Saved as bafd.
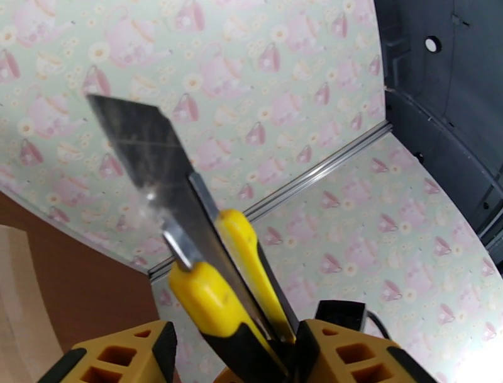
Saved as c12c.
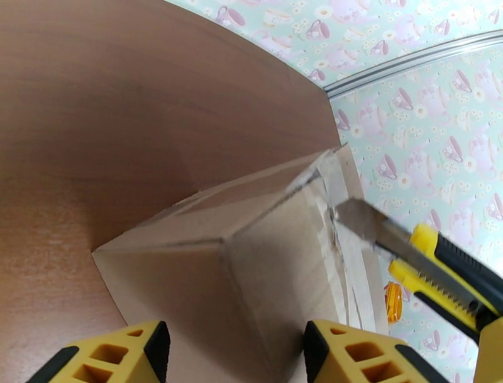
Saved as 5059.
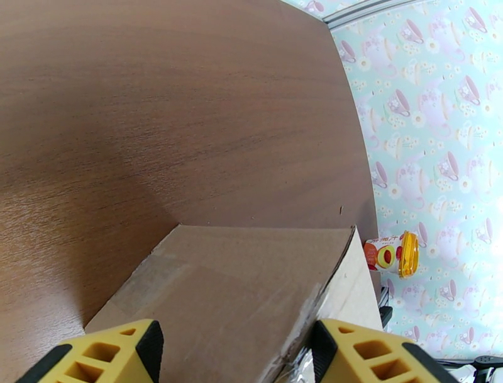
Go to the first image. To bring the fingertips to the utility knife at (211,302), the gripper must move 0.008 m to the left, 0.038 m up and 0.019 m back.
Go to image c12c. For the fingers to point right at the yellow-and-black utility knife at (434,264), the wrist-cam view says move up.
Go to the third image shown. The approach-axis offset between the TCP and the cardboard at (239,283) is 0.039 m.
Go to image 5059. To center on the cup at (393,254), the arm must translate right.
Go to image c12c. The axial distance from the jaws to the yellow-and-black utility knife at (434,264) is 0.006 m.
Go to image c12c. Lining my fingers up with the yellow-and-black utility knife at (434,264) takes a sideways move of 0.084 m to the right.
